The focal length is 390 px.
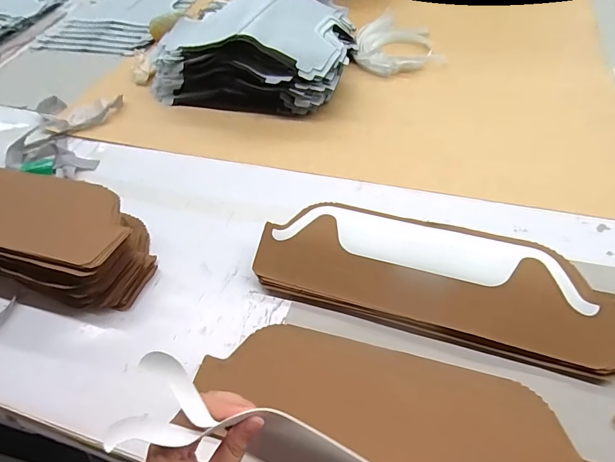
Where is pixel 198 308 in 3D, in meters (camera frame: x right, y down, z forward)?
(-0.142, 0.101, 0.509)

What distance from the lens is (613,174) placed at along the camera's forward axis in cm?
58.9

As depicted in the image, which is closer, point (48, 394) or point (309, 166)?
point (48, 394)

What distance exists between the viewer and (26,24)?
3.644 feet

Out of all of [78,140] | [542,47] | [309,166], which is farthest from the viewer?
[542,47]

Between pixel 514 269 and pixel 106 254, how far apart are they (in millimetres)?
500

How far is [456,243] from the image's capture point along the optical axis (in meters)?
0.494

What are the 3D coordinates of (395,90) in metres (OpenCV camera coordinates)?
(0.174, -0.280, 0.768)

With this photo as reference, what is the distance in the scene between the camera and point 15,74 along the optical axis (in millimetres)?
948

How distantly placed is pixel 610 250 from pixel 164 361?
0.553 meters

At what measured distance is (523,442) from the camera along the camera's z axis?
402mm

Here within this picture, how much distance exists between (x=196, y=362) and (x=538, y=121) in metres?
0.670

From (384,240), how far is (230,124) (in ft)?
1.322

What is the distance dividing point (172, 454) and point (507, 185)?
22.50 inches

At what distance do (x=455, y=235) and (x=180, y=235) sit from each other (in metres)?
0.392

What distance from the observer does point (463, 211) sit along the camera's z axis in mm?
577

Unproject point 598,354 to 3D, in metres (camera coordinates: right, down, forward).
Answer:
(0.306, 0.129, 0.418)

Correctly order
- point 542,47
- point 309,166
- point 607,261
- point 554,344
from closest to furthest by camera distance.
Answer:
point 554,344 → point 607,261 → point 309,166 → point 542,47

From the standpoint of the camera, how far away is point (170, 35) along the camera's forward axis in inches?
31.63

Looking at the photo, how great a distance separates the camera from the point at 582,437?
0.400 metres

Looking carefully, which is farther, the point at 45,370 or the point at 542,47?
the point at 542,47

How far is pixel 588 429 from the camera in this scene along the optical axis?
40.5 centimetres

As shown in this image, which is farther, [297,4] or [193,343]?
[297,4]
